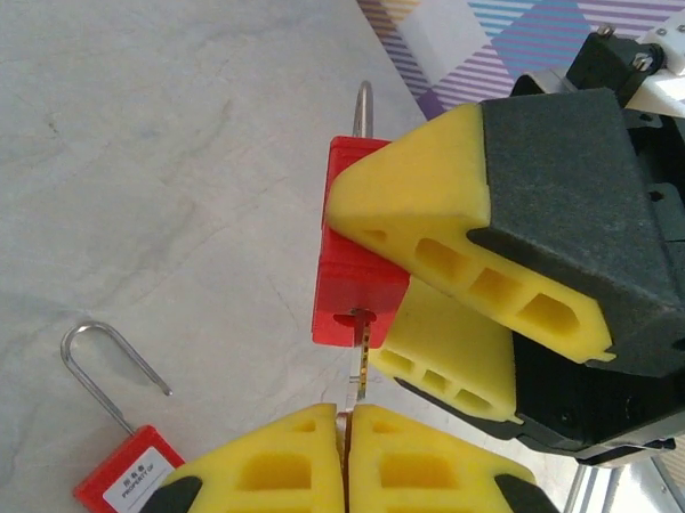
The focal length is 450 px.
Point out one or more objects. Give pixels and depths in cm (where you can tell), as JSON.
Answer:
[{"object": "red padlock", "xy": [340, 283], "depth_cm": 9.9}, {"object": "key", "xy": [356, 355]}]

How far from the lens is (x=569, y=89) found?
153 millimetres

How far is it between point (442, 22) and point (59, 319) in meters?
0.510

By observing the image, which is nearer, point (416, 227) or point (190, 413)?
point (416, 227)

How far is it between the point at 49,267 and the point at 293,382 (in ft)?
0.501

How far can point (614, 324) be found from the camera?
0.078m

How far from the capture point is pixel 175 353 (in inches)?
9.75

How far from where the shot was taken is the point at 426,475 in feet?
0.235

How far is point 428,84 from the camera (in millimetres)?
569

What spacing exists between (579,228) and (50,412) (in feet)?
0.754

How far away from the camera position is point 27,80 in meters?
0.249

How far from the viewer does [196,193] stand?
0.957ft

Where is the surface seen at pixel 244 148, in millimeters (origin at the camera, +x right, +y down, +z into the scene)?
(-71, -79, 328)

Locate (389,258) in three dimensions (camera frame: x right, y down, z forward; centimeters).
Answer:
(1.0, 0.0, 9.8)

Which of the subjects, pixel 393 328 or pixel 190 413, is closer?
pixel 393 328

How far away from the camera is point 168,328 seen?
0.250 m

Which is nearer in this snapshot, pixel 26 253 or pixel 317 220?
pixel 26 253

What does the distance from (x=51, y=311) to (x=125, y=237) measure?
0.180 ft
